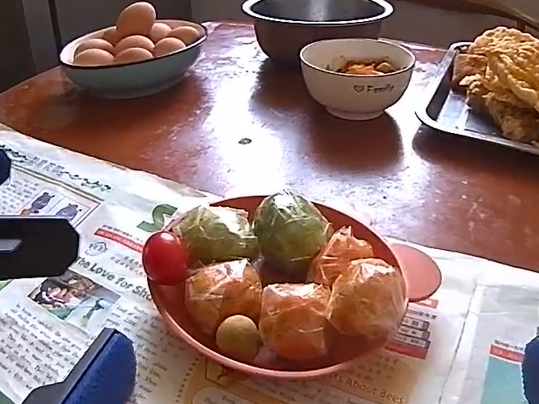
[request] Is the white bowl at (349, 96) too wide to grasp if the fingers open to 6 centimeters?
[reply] yes
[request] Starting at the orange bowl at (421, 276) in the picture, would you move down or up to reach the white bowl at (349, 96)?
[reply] up
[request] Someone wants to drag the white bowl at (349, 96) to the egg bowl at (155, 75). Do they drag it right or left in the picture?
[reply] left
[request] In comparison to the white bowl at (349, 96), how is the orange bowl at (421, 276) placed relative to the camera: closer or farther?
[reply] closer
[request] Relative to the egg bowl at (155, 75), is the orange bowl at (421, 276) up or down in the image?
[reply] down
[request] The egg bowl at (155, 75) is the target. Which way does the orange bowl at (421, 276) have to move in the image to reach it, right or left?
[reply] left
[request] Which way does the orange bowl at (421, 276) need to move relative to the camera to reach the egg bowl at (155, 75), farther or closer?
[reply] farther
